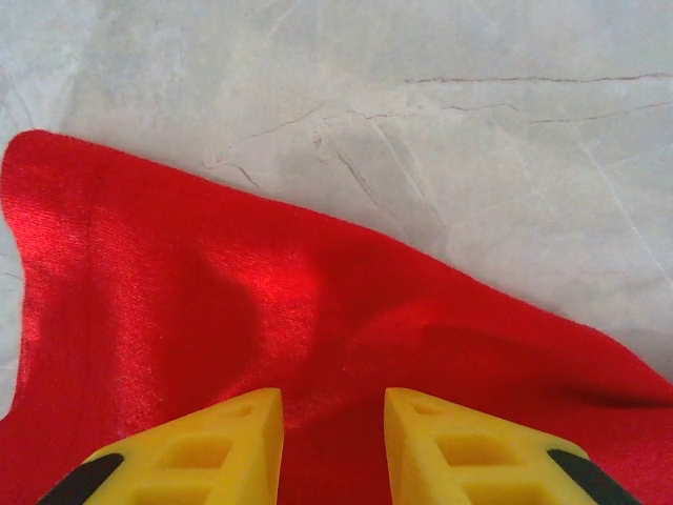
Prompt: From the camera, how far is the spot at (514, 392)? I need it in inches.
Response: approximately 3.6 inches

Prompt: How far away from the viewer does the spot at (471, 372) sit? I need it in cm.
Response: approximately 9.2 centimetres

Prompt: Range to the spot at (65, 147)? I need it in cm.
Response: approximately 8.6 centimetres

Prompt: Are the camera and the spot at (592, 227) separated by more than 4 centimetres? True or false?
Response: true

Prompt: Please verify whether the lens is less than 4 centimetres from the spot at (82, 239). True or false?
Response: false

